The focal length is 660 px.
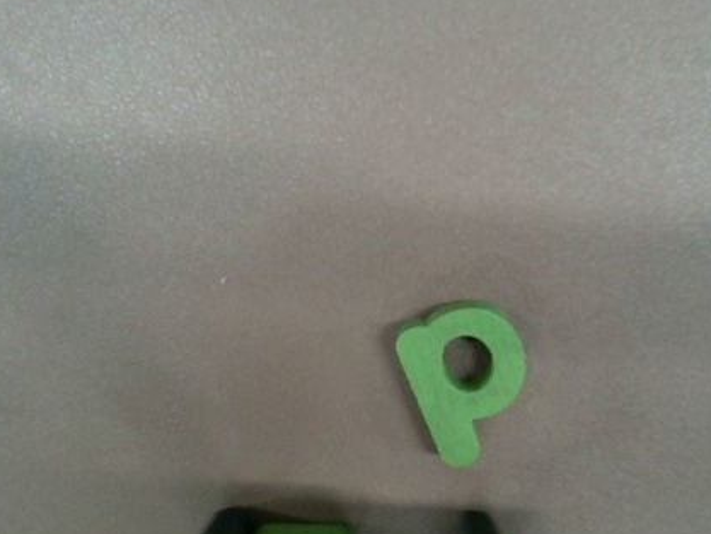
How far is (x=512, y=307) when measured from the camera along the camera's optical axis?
13.7cm

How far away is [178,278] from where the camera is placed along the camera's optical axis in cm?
14.3

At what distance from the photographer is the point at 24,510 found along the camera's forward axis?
0.154m

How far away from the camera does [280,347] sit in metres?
0.143

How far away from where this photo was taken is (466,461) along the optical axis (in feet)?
0.442

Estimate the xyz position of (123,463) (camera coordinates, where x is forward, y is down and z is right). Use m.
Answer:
(0.150, 0.045, -0.053)

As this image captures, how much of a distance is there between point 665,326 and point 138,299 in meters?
0.112

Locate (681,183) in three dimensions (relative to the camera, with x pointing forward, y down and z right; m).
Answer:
(0.130, -0.017, 0.065)

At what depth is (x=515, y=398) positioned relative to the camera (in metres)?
0.139

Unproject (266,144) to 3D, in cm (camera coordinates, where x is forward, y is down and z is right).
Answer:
(13.7, -2.5, -1.8)

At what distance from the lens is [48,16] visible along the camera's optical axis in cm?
13.8

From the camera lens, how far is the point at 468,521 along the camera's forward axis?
144 millimetres

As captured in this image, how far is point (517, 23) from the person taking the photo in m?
0.129

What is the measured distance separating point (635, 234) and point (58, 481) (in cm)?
13.9

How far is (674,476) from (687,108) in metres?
0.078

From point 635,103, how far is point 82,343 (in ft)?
0.412

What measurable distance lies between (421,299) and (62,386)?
0.269ft

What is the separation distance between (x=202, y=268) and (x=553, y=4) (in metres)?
0.088
